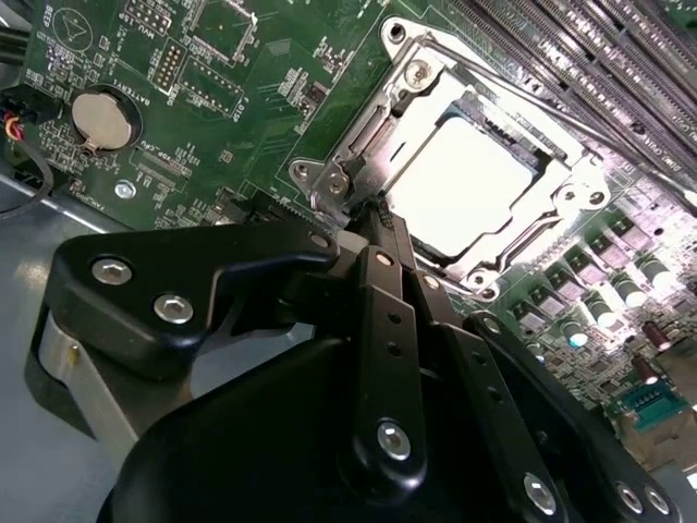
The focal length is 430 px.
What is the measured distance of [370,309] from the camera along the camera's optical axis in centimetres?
9.4

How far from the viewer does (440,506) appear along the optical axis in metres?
0.066

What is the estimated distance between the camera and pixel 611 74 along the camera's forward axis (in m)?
0.135

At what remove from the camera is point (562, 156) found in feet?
0.497

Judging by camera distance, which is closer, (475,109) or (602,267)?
(475,109)

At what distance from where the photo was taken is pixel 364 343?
0.272 feet

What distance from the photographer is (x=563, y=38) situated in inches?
5.10

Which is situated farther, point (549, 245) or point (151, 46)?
point (549, 245)

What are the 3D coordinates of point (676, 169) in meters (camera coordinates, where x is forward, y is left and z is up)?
(0.151, -0.117, 0.031)

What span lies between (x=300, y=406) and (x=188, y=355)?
0.82 inches

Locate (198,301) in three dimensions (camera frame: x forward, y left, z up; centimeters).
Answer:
(7.9, 2.7, -0.8)

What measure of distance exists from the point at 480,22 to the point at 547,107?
36 mm

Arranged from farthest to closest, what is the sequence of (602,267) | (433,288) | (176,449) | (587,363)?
(587,363), (602,267), (433,288), (176,449)

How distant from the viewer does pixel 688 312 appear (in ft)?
0.617

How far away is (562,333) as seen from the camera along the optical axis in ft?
0.649

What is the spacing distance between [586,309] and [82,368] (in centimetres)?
19.0

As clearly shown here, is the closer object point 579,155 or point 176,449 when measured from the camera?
point 176,449

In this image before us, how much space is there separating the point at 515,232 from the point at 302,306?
9.4cm

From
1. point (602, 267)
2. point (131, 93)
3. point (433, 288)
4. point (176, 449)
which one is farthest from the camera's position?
point (602, 267)

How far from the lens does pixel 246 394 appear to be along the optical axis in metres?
0.070

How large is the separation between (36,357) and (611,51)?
0.557ft

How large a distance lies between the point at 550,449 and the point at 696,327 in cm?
15.0

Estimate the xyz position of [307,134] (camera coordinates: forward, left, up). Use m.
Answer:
(0.153, 0.014, 0.044)
